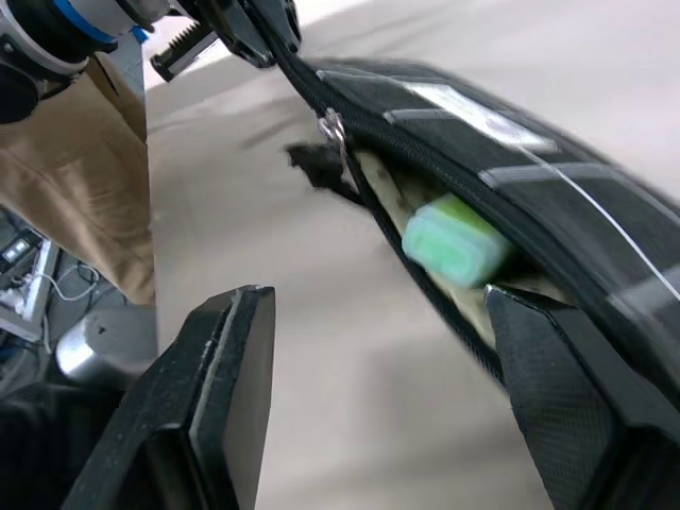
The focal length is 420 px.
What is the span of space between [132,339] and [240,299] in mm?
364

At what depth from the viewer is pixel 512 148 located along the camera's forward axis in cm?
11.7

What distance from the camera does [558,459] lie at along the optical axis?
7.1cm

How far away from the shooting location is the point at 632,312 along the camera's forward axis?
0.253 ft

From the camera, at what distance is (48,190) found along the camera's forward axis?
0.672 metres

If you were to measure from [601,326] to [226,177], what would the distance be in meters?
0.247

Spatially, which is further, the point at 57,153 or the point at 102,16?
the point at 57,153

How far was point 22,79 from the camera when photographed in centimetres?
28.2

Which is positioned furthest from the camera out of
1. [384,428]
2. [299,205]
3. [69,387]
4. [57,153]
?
[57,153]

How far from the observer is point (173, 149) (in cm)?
32.1

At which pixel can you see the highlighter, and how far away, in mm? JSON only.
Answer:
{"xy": [457, 241], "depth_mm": 104}

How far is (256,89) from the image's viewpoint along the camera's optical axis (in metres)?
0.336

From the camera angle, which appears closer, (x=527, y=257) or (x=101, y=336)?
(x=527, y=257)

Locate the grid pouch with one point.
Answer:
(500, 137)

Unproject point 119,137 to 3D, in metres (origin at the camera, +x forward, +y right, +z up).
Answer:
(0.693, -0.365, 0.198)

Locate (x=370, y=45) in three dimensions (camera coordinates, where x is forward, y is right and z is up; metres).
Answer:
(0.331, 0.027, 0.168)

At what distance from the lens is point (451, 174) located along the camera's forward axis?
10.4 centimetres

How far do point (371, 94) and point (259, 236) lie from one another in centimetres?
12.4

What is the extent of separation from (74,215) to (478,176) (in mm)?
797
